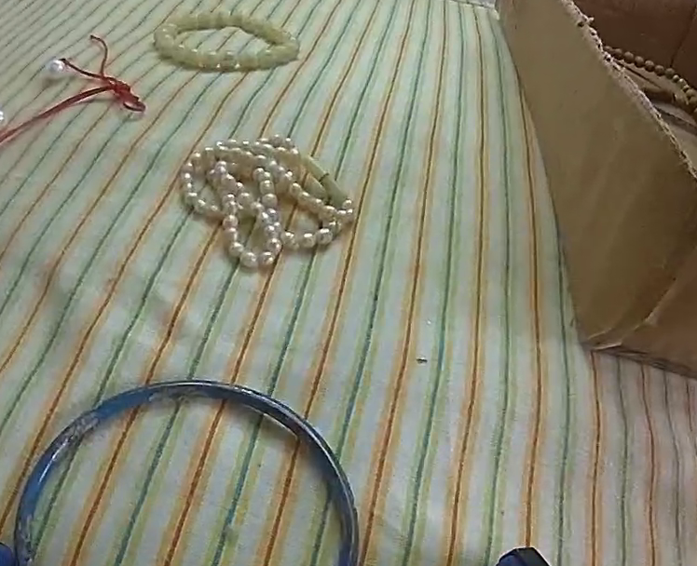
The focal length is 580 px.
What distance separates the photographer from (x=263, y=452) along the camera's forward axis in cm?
11.7

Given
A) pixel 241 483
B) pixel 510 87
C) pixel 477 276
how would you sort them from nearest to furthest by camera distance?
pixel 241 483, pixel 477 276, pixel 510 87

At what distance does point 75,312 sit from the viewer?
130 millimetres

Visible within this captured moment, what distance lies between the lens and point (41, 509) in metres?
0.099

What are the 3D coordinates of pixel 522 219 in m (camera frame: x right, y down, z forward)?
(0.057, -0.022, 0.183)

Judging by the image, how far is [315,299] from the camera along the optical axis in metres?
0.146

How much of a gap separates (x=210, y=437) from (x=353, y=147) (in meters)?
0.112

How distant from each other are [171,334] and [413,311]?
0.200 feet

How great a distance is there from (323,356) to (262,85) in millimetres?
122

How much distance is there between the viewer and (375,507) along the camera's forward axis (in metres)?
0.113

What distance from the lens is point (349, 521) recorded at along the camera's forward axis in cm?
10.9

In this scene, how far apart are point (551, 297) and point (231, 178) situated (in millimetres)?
99

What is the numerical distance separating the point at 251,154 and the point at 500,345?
0.092 metres

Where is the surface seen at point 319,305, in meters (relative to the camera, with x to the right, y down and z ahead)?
(-0.007, 0.006, 0.144)

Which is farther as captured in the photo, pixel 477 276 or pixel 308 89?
pixel 308 89

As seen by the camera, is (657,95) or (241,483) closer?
(241,483)

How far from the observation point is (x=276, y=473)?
0.376 ft

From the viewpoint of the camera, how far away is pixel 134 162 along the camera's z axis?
169mm

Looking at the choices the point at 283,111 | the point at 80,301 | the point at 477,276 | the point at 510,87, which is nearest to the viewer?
the point at 80,301

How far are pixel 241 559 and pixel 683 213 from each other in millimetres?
119

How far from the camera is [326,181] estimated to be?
0.172 meters

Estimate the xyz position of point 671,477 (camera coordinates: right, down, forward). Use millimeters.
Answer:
(89, 47, 131)
